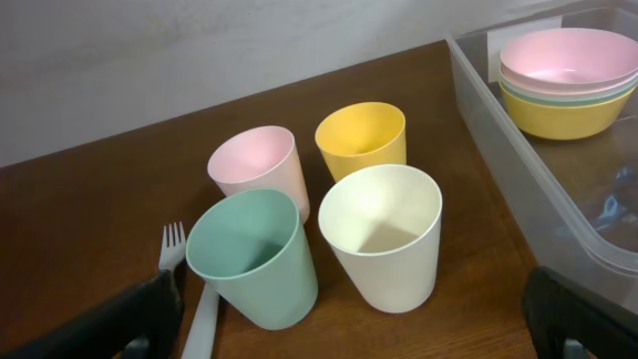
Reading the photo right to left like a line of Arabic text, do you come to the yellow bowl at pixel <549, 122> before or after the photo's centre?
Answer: before
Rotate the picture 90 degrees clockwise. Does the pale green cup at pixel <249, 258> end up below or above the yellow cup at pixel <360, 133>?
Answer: above
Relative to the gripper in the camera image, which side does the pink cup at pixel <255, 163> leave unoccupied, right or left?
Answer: right
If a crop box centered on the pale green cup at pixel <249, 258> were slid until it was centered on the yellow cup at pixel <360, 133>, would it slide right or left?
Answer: right
